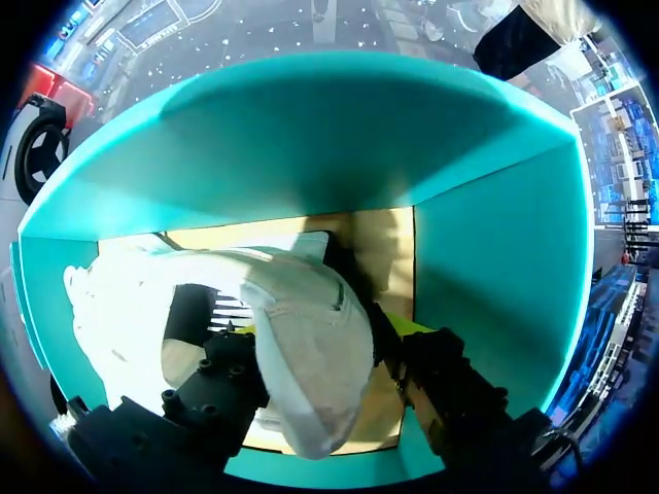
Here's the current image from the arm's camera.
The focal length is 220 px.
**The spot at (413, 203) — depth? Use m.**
0.141 m.

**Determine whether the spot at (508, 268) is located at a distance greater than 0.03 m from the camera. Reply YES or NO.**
YES.

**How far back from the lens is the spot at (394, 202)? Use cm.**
13.5 cm.

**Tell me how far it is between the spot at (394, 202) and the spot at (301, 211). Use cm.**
6.0 cm.

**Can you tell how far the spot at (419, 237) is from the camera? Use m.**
0.150 m.

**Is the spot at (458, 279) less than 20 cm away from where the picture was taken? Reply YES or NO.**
YES.

